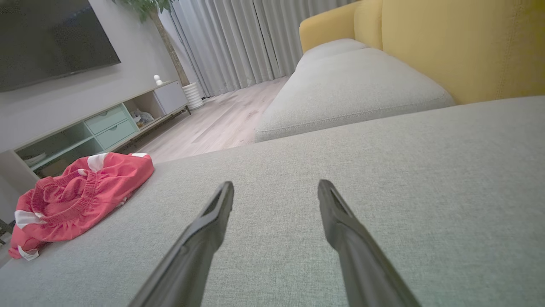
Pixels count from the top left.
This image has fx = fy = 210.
Operator: Who's farther from the camera here, pixel (88, 85) or pixel (187, 179)?
Robot: pixel (88, 85)
Operator: Pixel (154, 46) is how far from the camera? (in mm) Roughly is fine. Say it as you would aloud.
Robot: two thousand nine hundred eighty-four millimetres
Operator: how about pixel (335, 199), is it farther than 120 millimetres from the camera
Answer yes or no.
Robot: no
Operator: In the actual world, pixel (88, 85) is how far from pixel (50, 288)? (in mm) Roughly is fine. Say it as you would aloud.
Robot: two thousand six hundred seventy-eight millimetres
Operator: Who is nearer to the camera, pixel (405, 200) or pixel (50, 288)?
Robot: pixel (405, 200)
Operator: How long would a straight line from pixel (187, 179) to pixel (335, 199) be? (in mm) Roughly is fine. Say it as you would aloud.
Robot: three hundred forty-six millimetres
Operator: Depth of pixel (451, 89) from the viewer? (in mm) Roughly is fine. Say it as you would aloud.
Robot: five hundred seventy-one millimetres
